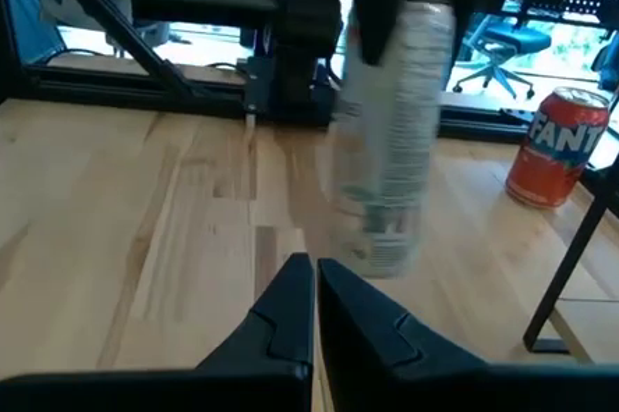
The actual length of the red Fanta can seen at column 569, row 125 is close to 128mm.
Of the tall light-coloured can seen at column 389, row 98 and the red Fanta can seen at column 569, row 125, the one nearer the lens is the tall light-coloured can.
